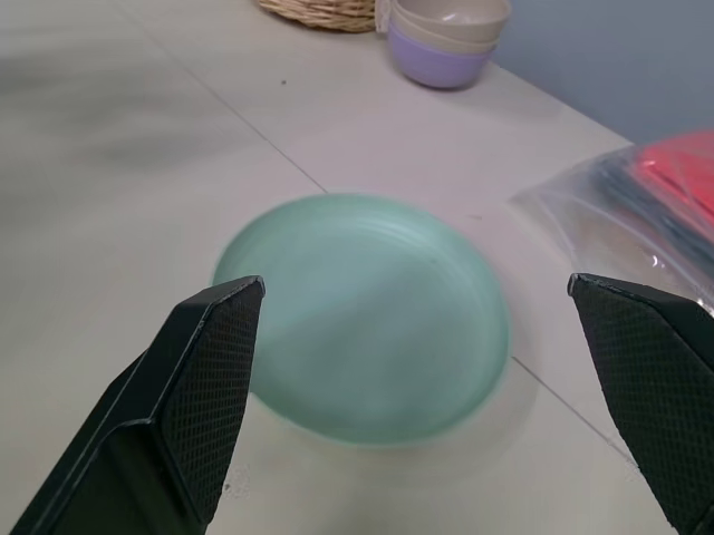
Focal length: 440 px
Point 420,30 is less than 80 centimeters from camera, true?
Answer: yes
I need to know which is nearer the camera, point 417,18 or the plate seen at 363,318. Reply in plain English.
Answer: The plate seen at 363,318 is closest.
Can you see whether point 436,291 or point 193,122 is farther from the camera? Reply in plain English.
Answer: I think point 193,122.
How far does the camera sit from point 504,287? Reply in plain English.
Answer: 34.1 centimeters, roughly.
